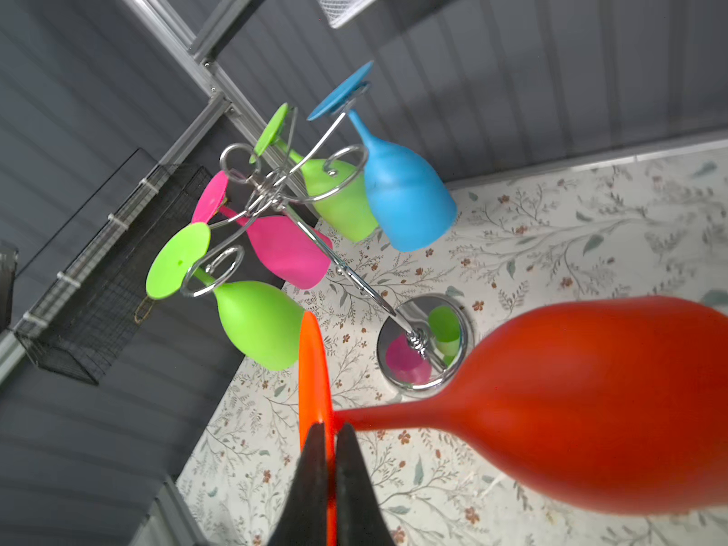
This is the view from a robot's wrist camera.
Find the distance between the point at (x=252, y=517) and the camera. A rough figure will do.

0.47m

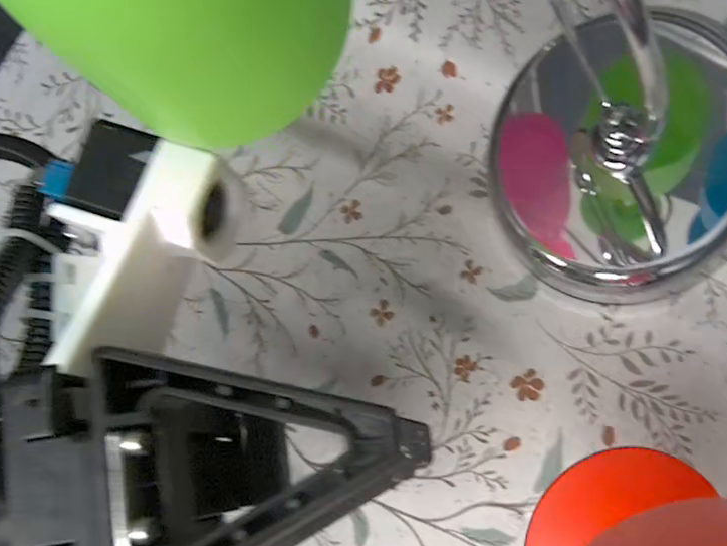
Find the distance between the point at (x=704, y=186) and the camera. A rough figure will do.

0.31m

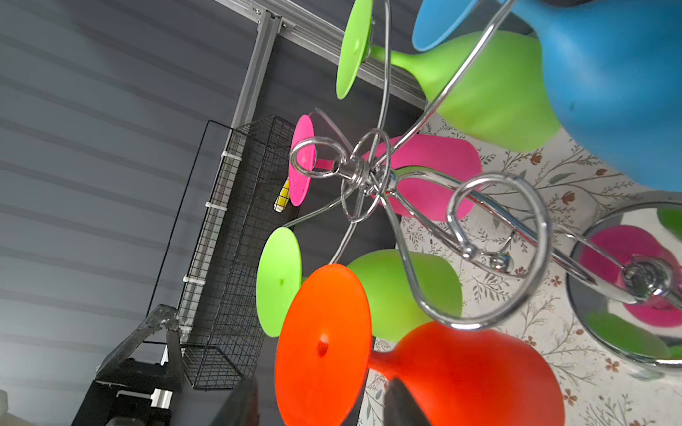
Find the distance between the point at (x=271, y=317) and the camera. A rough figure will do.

0.25m

